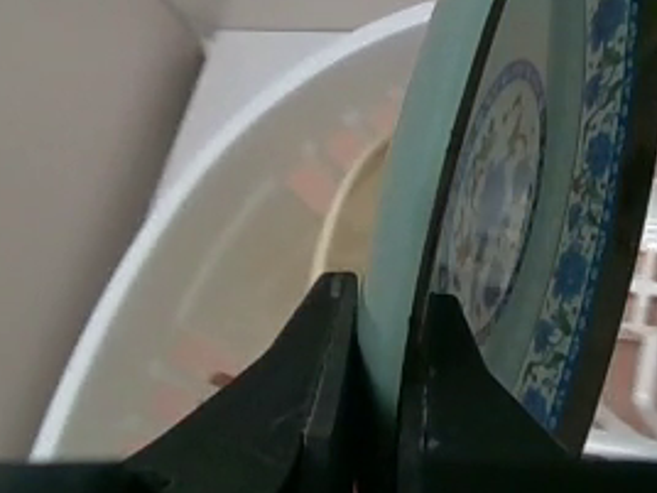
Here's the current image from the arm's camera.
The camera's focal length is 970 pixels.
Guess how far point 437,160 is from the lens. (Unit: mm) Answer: 104 millimetres, roughly.
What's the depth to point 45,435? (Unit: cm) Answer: Somewhere near 36.3 centimetres.
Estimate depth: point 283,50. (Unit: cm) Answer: The depth is 61.8 centimetres.
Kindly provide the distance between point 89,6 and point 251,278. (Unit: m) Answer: My estimate is 0.241 metres.
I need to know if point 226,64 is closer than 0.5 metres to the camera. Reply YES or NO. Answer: NO.
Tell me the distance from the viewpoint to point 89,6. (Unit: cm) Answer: It's roughly 57.3 centimetres from the lens.
